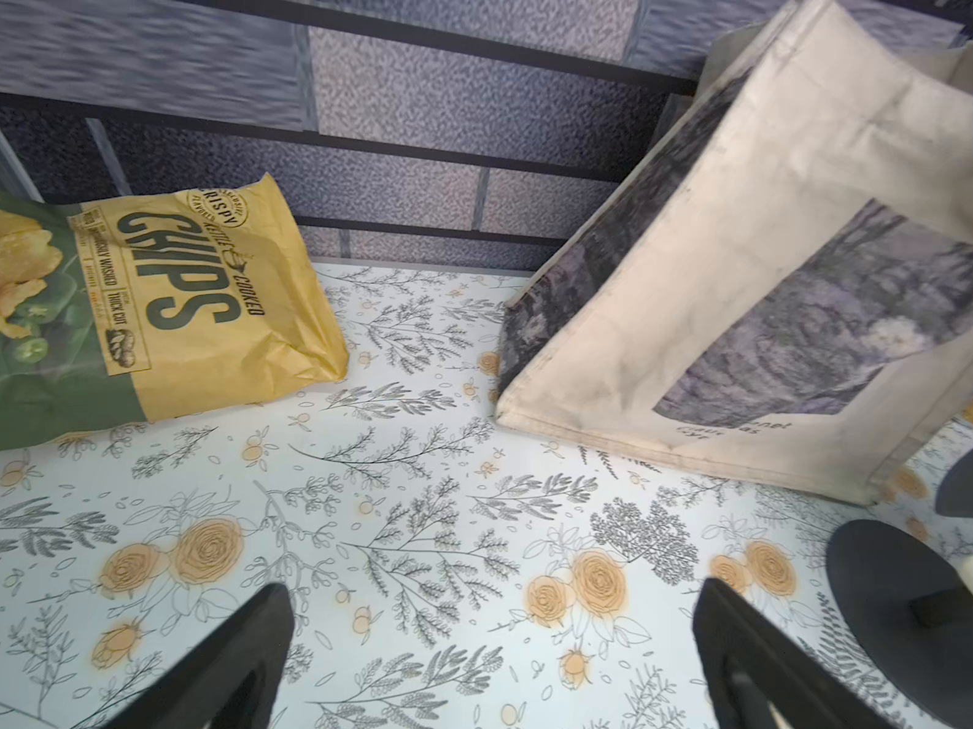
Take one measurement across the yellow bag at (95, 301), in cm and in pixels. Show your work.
Physical size ≈ 15.9 cm
Edges: (74, 205), (122, 423)
Apparent size = √((122 - 74)² + (423 - 205)²) = 223 px
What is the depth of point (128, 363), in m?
0.261
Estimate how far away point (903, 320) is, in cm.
20.4
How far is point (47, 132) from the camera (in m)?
0.363
